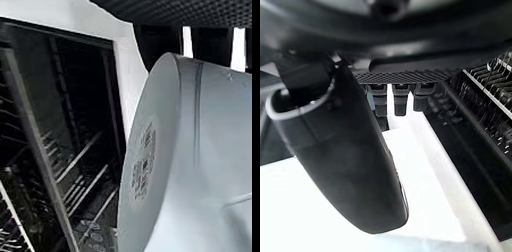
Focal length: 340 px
Prompt: Let me check the distance from the point at (102,57) to the cup at (207,168). Roughly is fine. Tell me briefly.
Response: Just about 18 centimetres.

Prompt: Tell me if the point at (153,177) is nearer to the camera than 20 centimetres. Reply YES or NO.
Response: YES.

Prompt: depth from camera for the cup at (207,168)
Roughly is fine. Tell me briefly.
Response: Somewhere near 9 centimetres.

Prompt: Guess how far the point at (160,142) is from the lens. Roughly is fine. Answer in a sentence.
Response: That's 10 centimetres.

